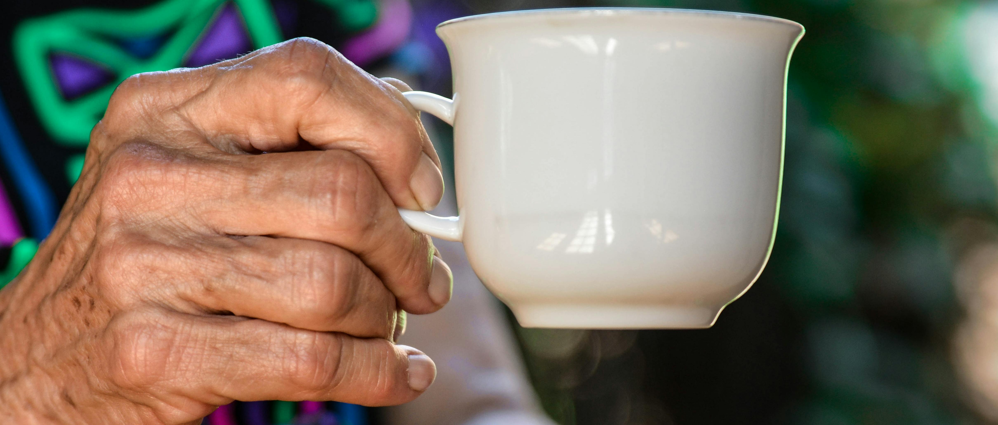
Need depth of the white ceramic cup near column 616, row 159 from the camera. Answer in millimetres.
I'd say 242 mm.

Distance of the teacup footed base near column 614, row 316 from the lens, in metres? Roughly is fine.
0.26 m from the camera.

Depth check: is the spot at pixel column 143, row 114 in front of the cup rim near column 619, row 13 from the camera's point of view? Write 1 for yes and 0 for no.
0

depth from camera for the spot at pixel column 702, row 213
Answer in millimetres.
Looks like 248 mm.

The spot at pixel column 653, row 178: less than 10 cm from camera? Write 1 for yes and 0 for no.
0

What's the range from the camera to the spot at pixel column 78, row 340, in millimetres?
Around 289 mm.

